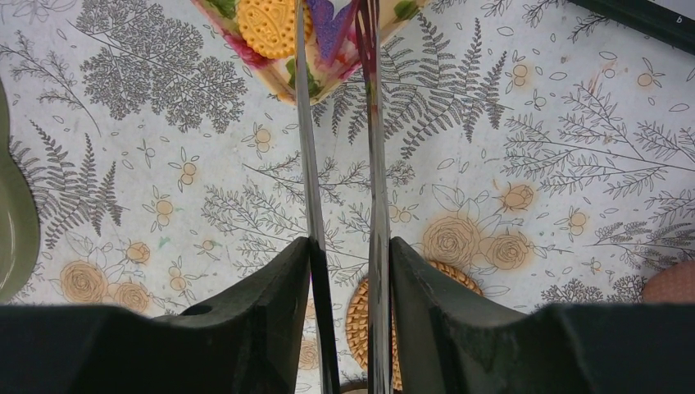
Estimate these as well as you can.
Q1. Answer down or up: on screen, which way is the coaster at pixel (356,322) from the flowery tray at pixel (274,70)?
A1. down

Q2. Along the horizontal axis, is the gripper to the left of the flowery tray at pixel (274,70)?
A2. no

